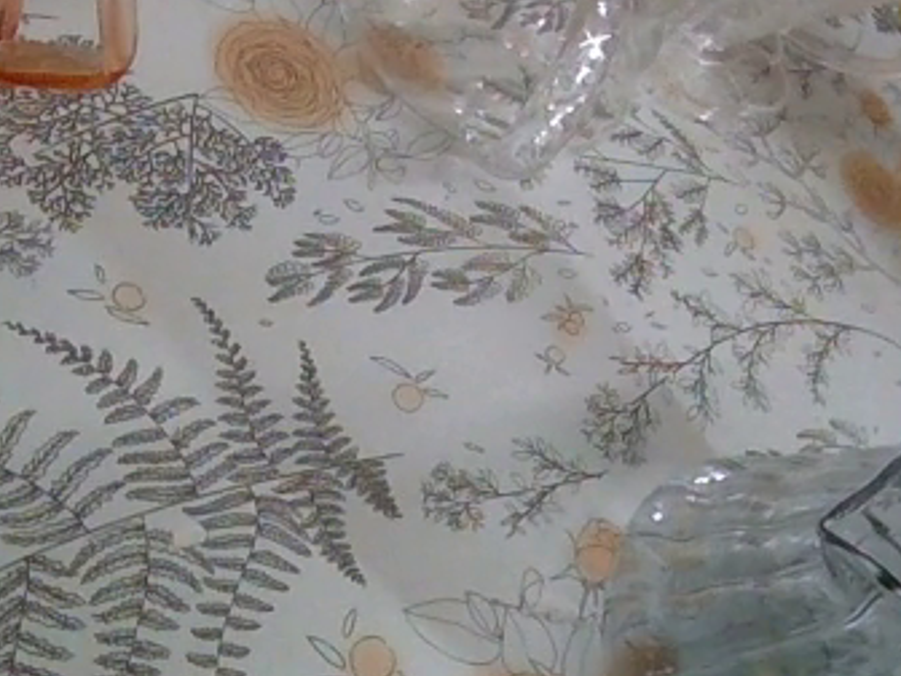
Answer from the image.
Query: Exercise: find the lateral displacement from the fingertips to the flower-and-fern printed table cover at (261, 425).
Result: Should be 4.8 centimeters to the left.
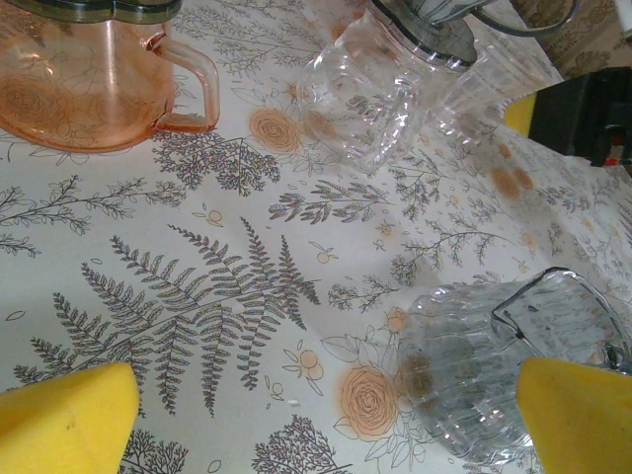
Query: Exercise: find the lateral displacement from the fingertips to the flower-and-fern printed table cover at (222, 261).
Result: Should be 5.8 centimeters to the left.
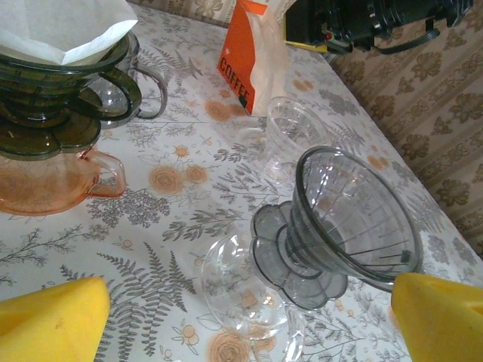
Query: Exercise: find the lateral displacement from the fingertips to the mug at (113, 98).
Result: Should be 14.5 centimeters to the left.
